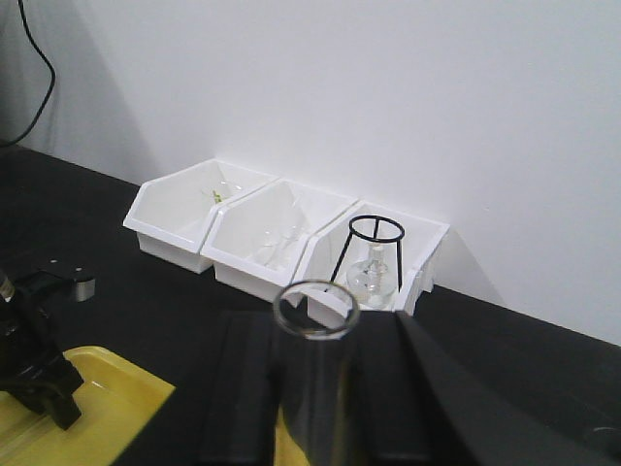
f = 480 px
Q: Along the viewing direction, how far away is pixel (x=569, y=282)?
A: It's 71 centimetres away.
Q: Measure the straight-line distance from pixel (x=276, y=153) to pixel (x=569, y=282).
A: 52 centimetres
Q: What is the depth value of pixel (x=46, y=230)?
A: Somewhere near 86 centimetres.
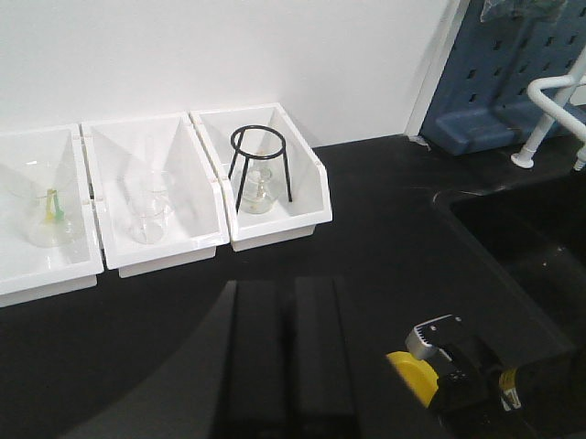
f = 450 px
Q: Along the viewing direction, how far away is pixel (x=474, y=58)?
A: It's 85 centimetres away.
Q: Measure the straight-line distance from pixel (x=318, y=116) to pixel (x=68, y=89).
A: 42 centimetres
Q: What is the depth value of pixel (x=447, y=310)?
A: Somewhere near 64 centimetres.
